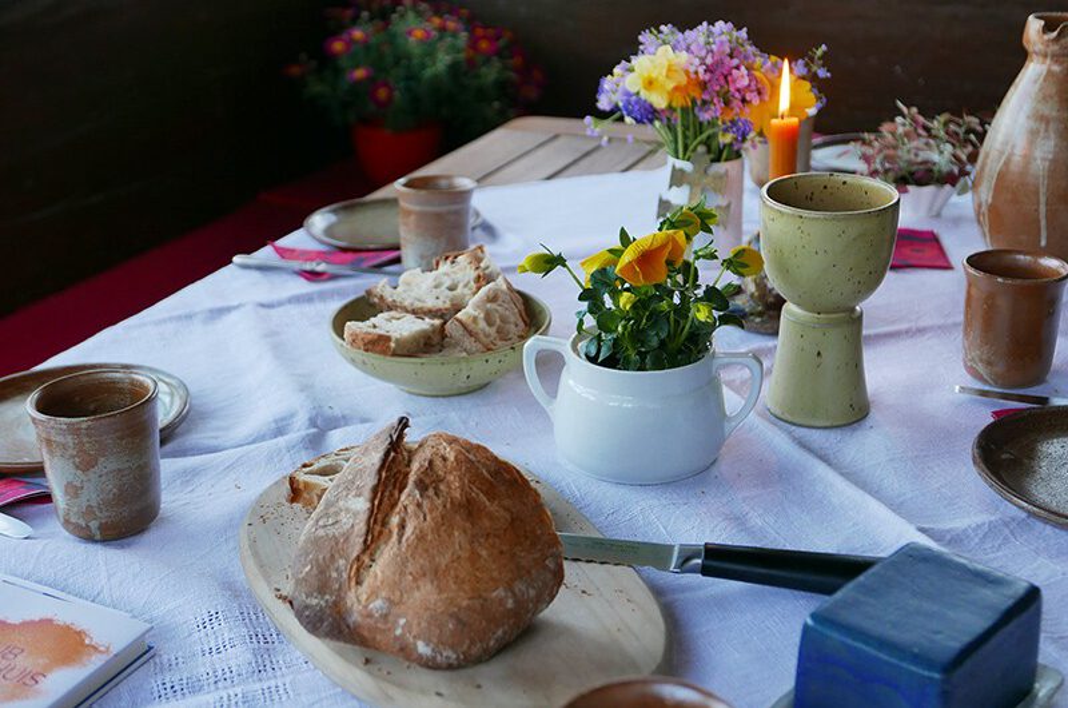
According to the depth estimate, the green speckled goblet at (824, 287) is 1.37 m from the camera.
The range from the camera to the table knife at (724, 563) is 1.16 m.
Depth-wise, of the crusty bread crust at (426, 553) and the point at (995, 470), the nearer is the crusty bread crust at (426, 553).
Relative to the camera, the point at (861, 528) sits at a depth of 1.26 m.
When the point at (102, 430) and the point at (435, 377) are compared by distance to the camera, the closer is the point at (102, 430).
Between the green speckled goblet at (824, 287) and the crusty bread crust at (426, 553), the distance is 0.44 m.
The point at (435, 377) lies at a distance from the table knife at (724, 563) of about 0.36 m.
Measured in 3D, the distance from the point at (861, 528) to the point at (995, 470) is 0.12 m.
